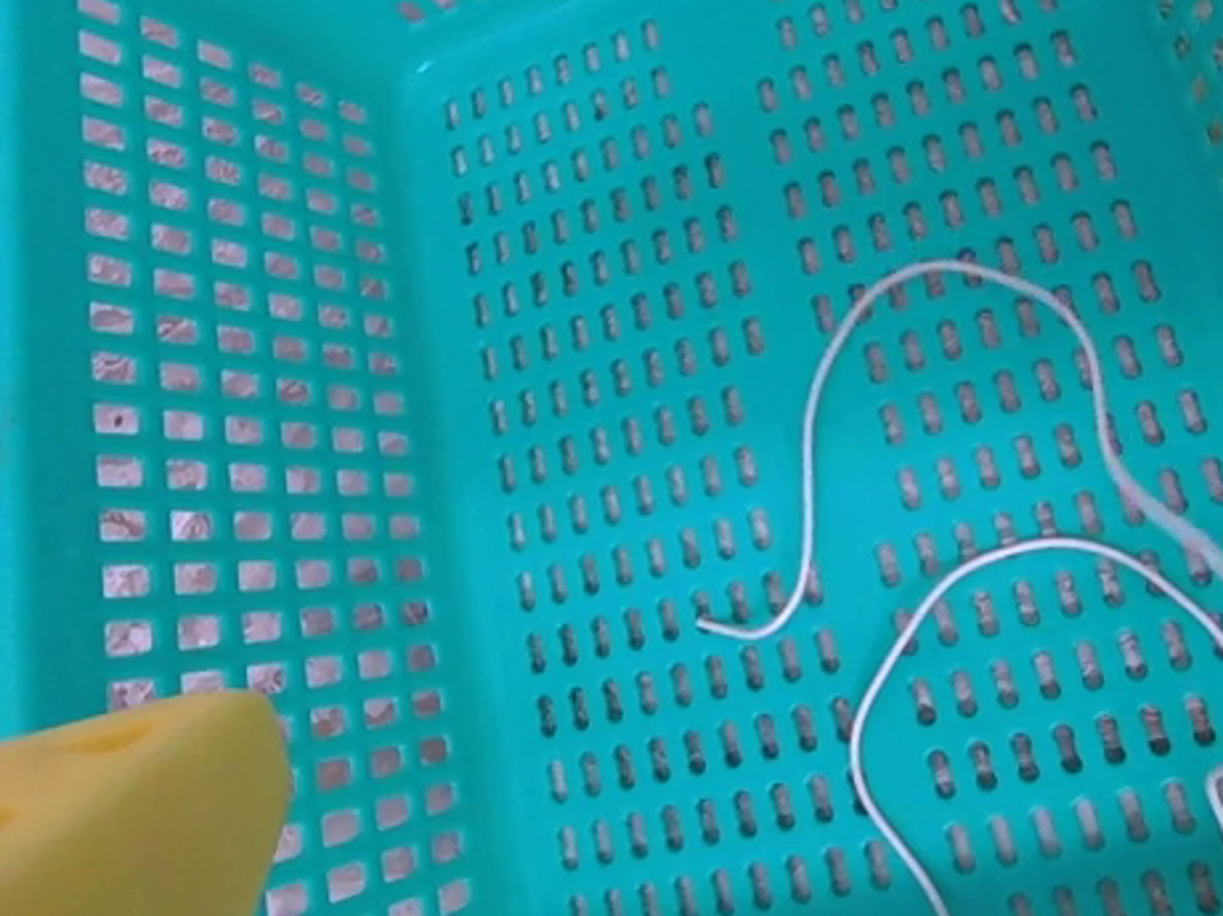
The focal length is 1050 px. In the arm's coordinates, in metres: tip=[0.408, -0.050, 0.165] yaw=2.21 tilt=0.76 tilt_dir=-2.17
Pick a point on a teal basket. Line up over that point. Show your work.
Teal basket: pixel (462, 94)
Going straight down, the gripper lands at: (971, 687)
Error right in the picture ~ -0.133 m
Error up in the picture ~ 0.160 m
Picture right, in the arm's axes = (cos(yaw), sin(yaw)) = (cos(2.21), sin(2.21)) = (-0.597, 0.803)
Picture up, in the arm's axes = (-sin(yaw), cos(yaw)) = (-0.803, -0.597)
Move = error right * picture right + error up * picture up = -0.133 * (-0.597, 0.803) + 0.160 * (-0.803, -0.597) = (-0.049, -0.202) m
New position = tip + move = (0.408, -0.050) + (-0.049, -0.202) = (0.359, -0.252) m
Length of the move = sqrt((-0.049)**2 + (-0.202)**2) = 0.208 m
Lined up already (within 0.02 m)? 0.208 >= 0.02, so no
